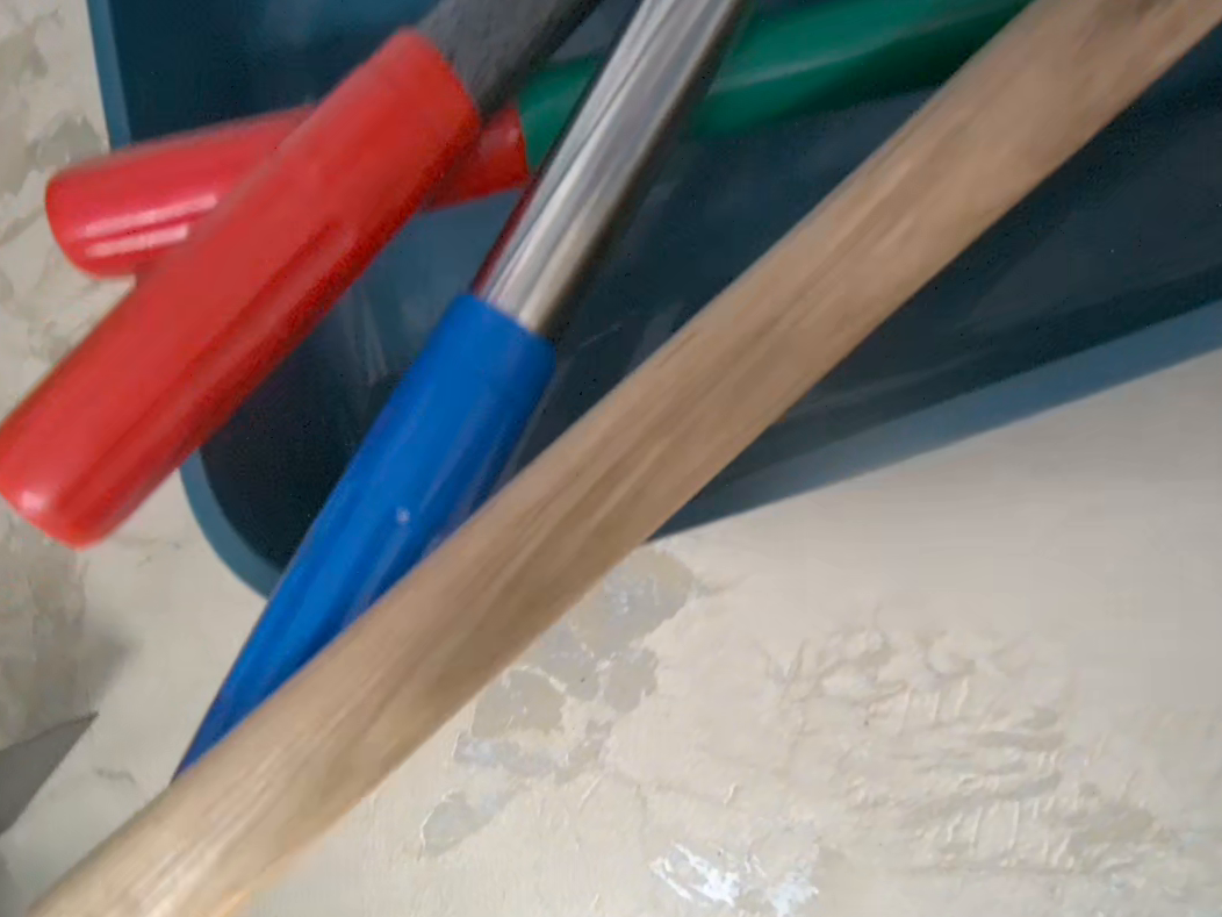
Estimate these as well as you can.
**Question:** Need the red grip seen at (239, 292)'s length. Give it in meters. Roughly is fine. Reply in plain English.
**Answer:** Judging from the image, the red grip seen at (239, 292) is about 0.11 meters long.

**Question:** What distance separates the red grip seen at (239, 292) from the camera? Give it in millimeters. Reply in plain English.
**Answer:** The depth of the red grip seen at (239, 292) is 143 millimeters.

